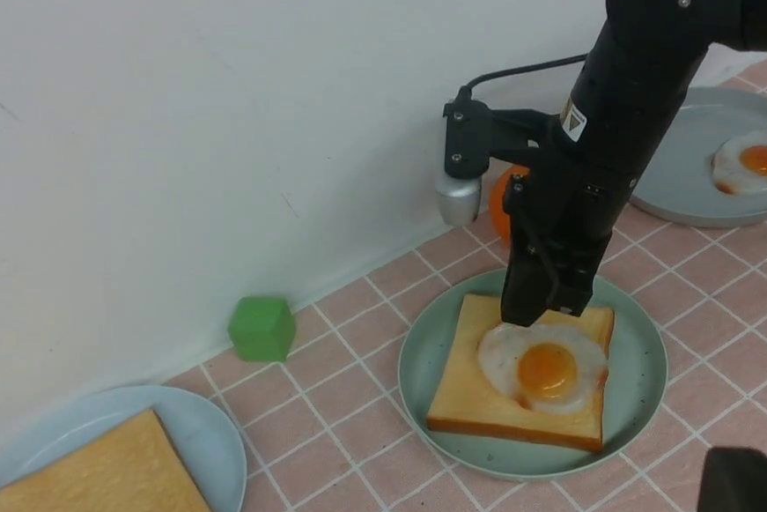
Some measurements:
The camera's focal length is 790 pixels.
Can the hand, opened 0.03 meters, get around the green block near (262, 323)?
No.
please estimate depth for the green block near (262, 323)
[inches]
23.2 inches.
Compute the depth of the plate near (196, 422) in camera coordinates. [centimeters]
56.5 centimeters.
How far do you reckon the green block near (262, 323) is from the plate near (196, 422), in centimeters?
8.4 centimeters.
